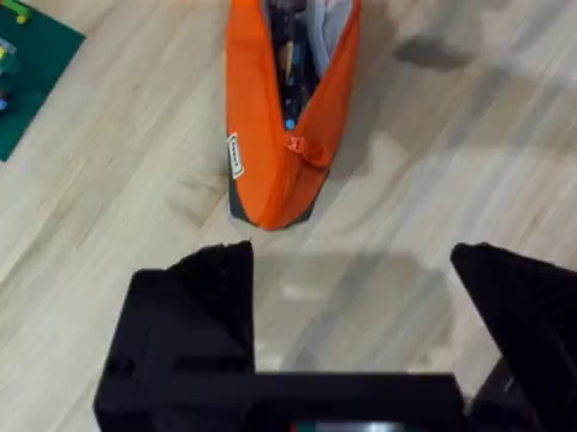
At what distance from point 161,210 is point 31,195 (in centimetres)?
14.2

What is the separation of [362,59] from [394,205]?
0.496 ft

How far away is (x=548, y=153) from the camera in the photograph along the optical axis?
0.424 meters

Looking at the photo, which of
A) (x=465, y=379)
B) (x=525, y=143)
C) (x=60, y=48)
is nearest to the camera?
(x=465, y=379)

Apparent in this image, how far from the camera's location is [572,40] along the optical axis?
1.441 ft

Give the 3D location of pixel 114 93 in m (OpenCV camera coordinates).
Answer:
(-0.184, -0.130, 0.451)

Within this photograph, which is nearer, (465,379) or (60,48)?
(465,379)

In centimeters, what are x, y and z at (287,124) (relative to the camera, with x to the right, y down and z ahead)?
(-0.1, -7.3, 35.1)

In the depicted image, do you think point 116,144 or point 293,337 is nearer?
point 293,337

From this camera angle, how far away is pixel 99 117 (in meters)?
0.448

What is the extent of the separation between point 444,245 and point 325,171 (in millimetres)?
130

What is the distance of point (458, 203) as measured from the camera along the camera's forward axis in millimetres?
420

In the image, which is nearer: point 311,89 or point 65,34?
point 311,89

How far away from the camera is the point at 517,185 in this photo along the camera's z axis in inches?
16.56

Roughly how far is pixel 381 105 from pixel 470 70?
0.090 metres

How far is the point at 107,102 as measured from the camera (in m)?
0.450

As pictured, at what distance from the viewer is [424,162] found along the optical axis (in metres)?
0.427

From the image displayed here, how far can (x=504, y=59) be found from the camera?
0.439 m

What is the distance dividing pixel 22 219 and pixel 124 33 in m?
0.226

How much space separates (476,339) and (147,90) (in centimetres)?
39.9

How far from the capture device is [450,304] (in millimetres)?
406

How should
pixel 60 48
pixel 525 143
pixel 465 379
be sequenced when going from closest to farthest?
pixel 465 379 → pixel 525 143 → pixel 60 48

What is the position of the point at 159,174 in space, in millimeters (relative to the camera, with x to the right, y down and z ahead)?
(-131, -42, 436)
